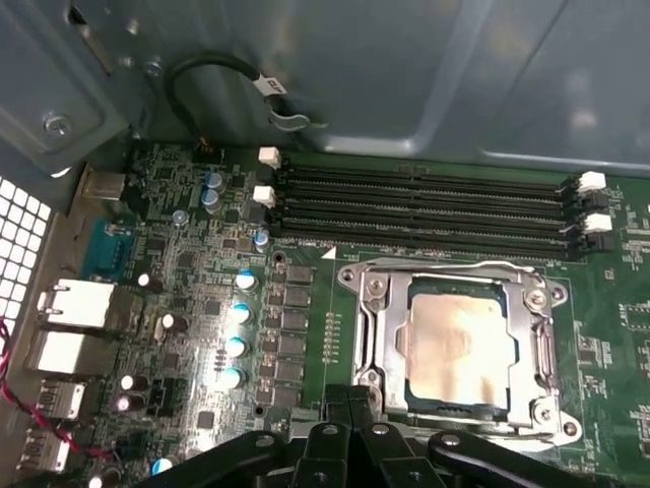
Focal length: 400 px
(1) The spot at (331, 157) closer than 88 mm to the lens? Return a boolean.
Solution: False
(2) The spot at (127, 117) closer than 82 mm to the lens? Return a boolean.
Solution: False
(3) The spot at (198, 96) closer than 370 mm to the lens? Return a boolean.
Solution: True
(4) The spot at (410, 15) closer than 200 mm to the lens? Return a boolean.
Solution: True
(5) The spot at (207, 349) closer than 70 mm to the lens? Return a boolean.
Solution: False
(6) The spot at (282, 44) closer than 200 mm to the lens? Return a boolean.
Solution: True
